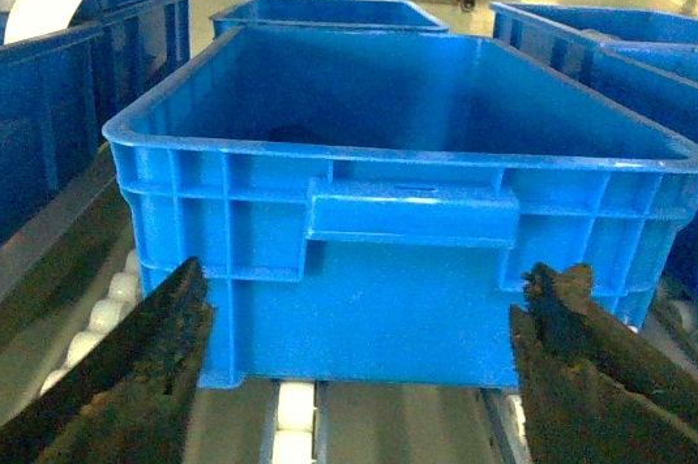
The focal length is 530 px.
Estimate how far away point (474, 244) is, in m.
0.26
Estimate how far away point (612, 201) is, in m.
0.27
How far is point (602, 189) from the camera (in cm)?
26.3
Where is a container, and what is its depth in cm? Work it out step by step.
Location: (362, 222)
Edge pixels: (131, 207), (697, 207)
Apparent size = 697 − 131 = 566 px
Real size ≈ 30.1 cm
Depth = focal length × real size ÷ apparent size = 530 × 30.1 ÷ 566 = 28.2 cm
